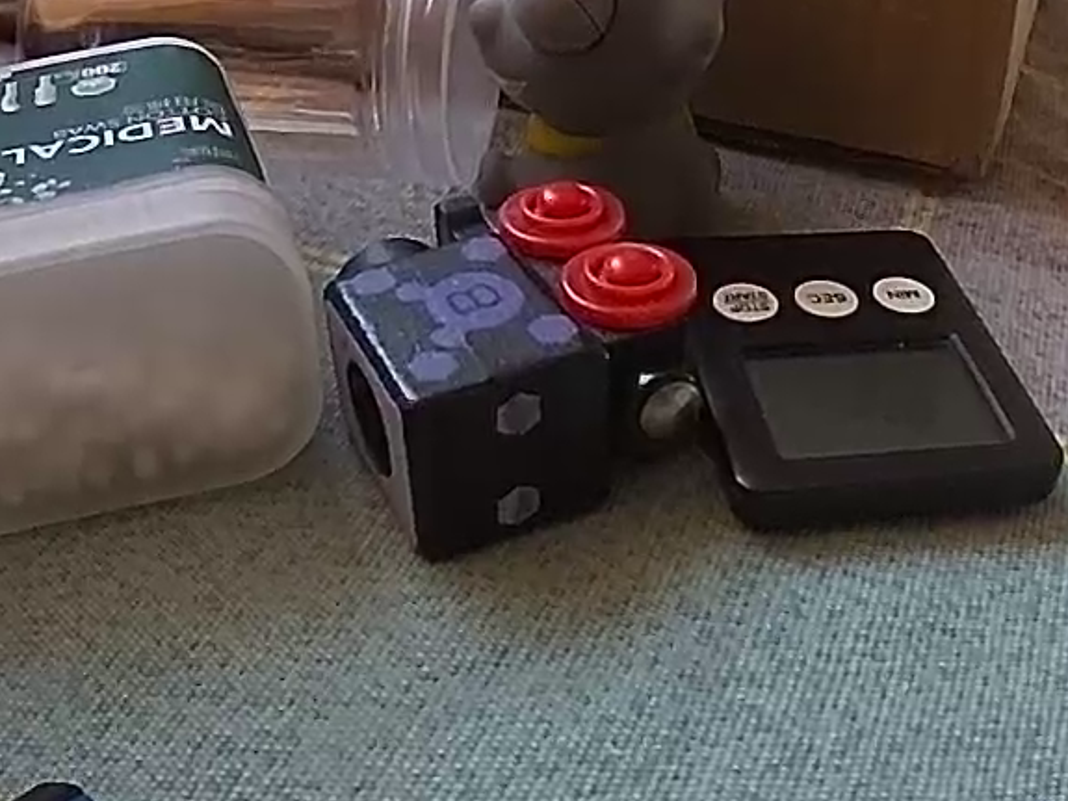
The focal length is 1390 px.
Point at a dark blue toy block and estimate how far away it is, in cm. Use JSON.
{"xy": [494, 389], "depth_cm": 18.1}
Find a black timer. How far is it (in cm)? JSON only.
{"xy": [857, 380], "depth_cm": 21.5}
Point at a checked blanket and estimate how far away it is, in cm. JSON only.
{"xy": [792, 705], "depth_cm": 17.6}
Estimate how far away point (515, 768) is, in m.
0.17
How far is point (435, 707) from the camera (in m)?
0.17
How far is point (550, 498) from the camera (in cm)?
19.7
